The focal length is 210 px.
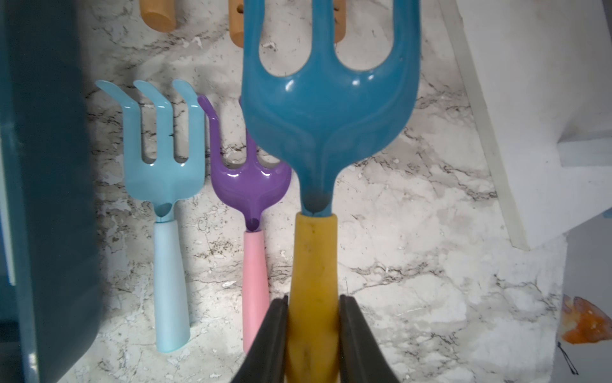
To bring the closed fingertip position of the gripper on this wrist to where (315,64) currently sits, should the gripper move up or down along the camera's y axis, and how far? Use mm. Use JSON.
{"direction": "up", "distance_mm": 93}

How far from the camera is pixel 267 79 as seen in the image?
0.082 metres

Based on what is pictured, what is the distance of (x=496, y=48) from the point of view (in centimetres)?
20.2

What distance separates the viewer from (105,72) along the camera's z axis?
0.579 feet

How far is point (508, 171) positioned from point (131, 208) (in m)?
0.357

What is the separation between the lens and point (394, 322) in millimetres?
226

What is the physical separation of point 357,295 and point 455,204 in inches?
5.34

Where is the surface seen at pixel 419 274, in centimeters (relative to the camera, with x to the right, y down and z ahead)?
(11.8, 8.3, 22.6)

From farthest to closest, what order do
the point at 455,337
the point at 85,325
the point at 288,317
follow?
the point at 455,337, the point at 85,325, the point at 288,317

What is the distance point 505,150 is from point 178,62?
31.4cm

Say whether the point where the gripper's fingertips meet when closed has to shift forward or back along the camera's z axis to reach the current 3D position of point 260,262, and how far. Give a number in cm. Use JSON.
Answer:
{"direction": "forward", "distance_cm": 9.4}

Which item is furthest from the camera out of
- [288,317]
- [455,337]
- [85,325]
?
[455,337]

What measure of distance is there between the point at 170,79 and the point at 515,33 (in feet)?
1.053

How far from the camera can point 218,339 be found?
0.206m

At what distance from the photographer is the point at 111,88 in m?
0.156

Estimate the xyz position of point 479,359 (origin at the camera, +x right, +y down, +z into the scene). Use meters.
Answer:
(0.194, 0.179, 0.242)

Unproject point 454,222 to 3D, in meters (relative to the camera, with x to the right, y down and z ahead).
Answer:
(0.155, 0.032, 0.226)

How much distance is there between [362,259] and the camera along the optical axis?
217 mm

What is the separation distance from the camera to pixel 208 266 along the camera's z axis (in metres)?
0.200

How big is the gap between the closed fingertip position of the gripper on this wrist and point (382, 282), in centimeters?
15.3

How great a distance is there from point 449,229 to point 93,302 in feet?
1.087

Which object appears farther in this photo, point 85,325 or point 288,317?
point 85,325

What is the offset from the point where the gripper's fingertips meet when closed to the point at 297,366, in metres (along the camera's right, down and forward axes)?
(-0.004, 0.005, -0.023)

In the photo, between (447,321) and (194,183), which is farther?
(447,321)

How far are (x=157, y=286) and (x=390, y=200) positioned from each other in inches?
8.65

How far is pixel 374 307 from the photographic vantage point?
8.76 inches

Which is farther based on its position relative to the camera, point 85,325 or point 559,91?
point 559,91
